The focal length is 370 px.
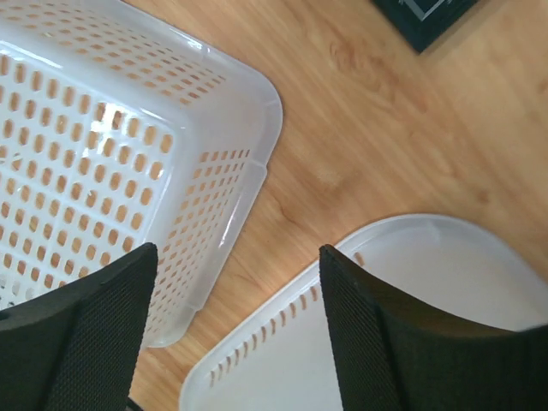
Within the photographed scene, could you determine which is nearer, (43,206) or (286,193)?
(43,206)

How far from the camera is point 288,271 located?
0.313 m

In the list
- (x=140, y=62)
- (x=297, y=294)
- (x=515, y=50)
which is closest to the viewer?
(x=140, y=62)

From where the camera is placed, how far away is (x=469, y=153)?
0.906 ft

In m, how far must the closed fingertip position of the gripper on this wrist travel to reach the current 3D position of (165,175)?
0.069

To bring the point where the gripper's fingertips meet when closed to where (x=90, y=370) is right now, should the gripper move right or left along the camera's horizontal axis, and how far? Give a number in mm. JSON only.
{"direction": "left", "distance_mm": 30}

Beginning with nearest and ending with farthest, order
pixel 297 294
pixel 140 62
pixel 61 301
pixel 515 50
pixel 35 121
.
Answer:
pixel 61 301 < pixel 35 121 < pixel 140 62 < pixel 515 50 < pixel 297 294

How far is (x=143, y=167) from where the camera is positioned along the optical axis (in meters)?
0.193

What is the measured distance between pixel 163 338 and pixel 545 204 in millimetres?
333

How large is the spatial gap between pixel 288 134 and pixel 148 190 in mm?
126

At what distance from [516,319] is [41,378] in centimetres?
30.6

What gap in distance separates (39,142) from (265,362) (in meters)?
0.227

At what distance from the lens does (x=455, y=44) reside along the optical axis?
25.7cm

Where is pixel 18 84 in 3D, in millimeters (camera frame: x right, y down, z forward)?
(-134, -63, 183)

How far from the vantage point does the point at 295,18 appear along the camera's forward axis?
25.8 centimetres

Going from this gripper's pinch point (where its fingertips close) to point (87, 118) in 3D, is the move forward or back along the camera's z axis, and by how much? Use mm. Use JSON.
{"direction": "forward", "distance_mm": 37}

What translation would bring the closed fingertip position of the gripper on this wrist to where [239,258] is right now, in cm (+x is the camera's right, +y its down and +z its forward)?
(-1.5, 2.6, 16.4)

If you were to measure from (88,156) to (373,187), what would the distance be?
20.1 centimetres

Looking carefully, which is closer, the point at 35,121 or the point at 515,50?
the point at 35,121

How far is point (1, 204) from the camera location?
7.99 inches

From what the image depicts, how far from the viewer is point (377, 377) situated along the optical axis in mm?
82

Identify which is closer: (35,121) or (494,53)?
(35,121)

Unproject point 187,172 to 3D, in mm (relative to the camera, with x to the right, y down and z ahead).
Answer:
(-45, -17, 191)

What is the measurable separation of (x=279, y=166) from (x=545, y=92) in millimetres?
189

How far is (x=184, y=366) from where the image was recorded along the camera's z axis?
34.8 centimetres

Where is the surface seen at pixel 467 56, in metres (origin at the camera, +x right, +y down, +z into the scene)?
(0.132, -0.102, 0.258)

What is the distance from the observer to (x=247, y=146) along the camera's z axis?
0.886 feet
